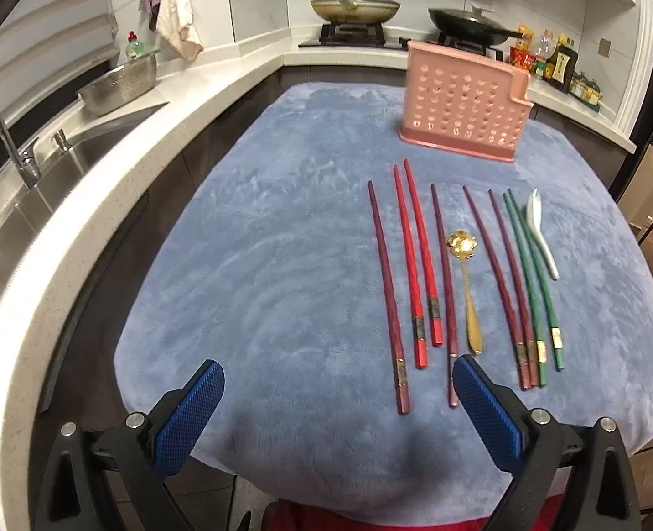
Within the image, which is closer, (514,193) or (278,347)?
(278,347)

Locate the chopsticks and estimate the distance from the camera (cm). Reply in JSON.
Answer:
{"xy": [428, 272], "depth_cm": 23.0}

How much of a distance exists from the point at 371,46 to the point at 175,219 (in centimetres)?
77.0

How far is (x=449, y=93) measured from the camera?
29.1 centimetres

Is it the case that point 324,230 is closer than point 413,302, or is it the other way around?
point 413,302

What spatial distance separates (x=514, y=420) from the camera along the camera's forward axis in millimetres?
58

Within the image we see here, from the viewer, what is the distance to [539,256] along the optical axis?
238 mm

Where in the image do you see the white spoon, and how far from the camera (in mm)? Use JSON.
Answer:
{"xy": [534, 227], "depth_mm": 251}

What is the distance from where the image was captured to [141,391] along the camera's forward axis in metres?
0.182

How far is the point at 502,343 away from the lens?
0.189 m

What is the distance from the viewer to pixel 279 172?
330 mm

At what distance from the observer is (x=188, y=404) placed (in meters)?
0.077

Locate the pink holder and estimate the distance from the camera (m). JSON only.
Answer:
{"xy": [465, 113], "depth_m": 0.303}

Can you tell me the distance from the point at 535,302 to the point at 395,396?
0.521 ft

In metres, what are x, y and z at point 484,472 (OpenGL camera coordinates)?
(0.110, -0.144, -0.132)

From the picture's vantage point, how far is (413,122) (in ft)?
1.118

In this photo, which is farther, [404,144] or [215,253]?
[404,144]

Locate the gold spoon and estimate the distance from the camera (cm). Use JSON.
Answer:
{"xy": [465, 291], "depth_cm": 22.1}

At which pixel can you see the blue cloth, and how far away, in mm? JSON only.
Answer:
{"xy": [267, 254], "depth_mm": 253}

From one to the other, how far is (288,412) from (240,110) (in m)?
0.564

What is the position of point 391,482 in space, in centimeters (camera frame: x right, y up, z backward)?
(4.2, -14.2, -14.0)

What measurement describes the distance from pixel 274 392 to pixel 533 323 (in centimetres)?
22.3
